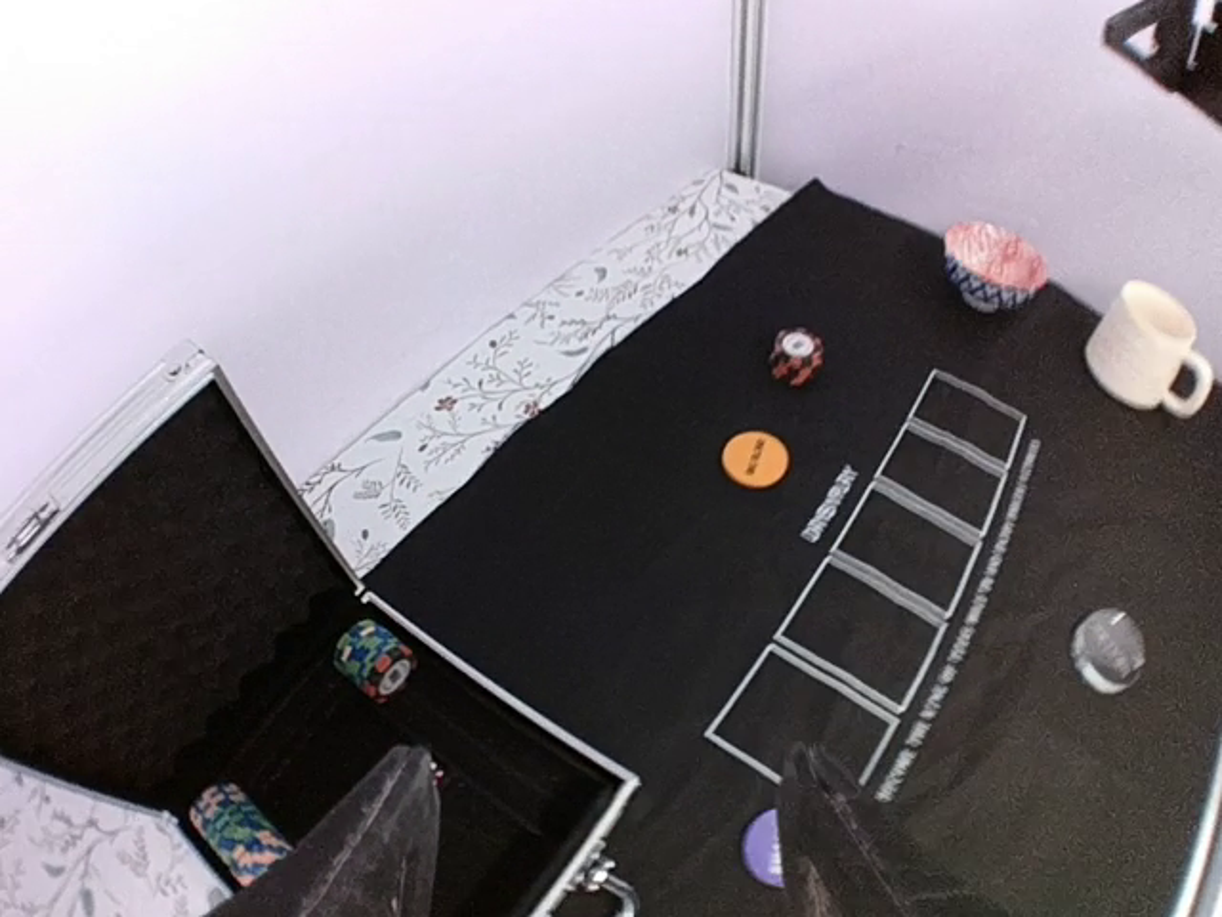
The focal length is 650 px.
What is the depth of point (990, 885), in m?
0.272
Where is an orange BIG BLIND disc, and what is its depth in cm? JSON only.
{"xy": [753, 457], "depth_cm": 47.8}
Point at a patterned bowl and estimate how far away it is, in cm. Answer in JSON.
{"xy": [999, 249], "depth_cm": 58.9}
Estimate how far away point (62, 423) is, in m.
0.297
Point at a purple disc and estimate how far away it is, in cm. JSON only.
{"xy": [760, 841], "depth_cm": 30.8}
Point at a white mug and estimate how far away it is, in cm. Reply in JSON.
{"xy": [1138, 348], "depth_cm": 45.9}
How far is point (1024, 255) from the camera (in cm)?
57.0
